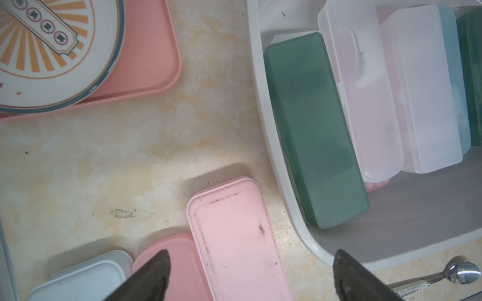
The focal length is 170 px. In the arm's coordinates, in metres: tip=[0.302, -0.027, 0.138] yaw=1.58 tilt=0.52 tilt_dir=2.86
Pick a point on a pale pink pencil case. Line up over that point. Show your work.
Pale pink pencil case: pixel (234, 234)
Where the gripper would land: (231, 207)
Offset right in the image ≈ 0.004 m
Offset up in the image ≈ -0.029 m
Image right, in the arm's axes = (cos(yaw), sin(yaw)) = (cos(1.58), sin(1.58)) = (-0.009, 1.000)
Image up, in the arm's axes = (-sin(yaw), cos(yaw)) = (-1.000, -0.009)
Move = offset right × image right + offset up × image up = 0.004 × (-0.009, 1.000) + (-0.029) × (-1.000, -0.009) = (0.029, 0.004) m
New position = tip + move = (0.302, -0.027) + (0.029, 0.004) = (0.331, -0.023) m
Length of the move = √(0.029² + 0.004²) = 0.029 m
Lined up before the move (within 0.02 m)? 0.029 ≥ 0.02, so no
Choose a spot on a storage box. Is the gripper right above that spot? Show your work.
Storage box: pixel (417, 208)
Where the gripper would land: (231, 207)
Offset right in the image ≈ 0.246 m
Offset up in the image ≈ -0.009 m
Image right, in the arm's axes = (cos(yaw), sin(yaw)) = (cos(1.58), sin(1.58)) = (-0.009, 1.000)
Image up, in the arm's axes = (-sin(yaw), cos(yaw)) = (-1.000, -0.009)
Move = offset right × image right + offset up × image up = 0.246 × (-0.009, 1.000) + (-0.009) × (-1.000, -0.009) = (0.007, 0.246) m
New position = tip + move = (0.302, -0.027) + (0.007, 0.246) = (0.309, 0.219) m
Length of the move = √(0.007² + 0.246²) = 0.246 m
Lined up (within 0.02 m)? 0.246 ≥ 0.02, so no
